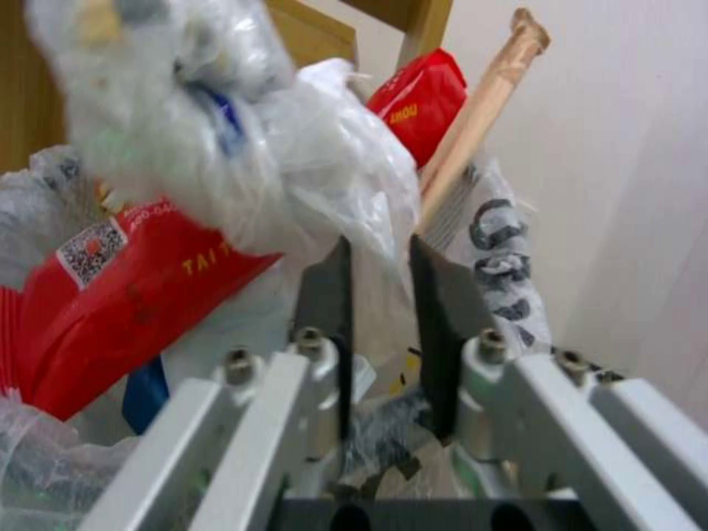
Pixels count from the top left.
Q1. Check: pixel (x=546, y=195) nearer than 20 inches to camera? True or false?
A1. false

Q2. Would pixel (x=675, y=377) be farther from the viewpoint than pixel (x=671, y=23)? True or false?
A2. false

Q3. Pixel (x=689, y=321) and pixel (x=579, y=153): how much farther off is the second one, in inches?
A3. 11.4 inches

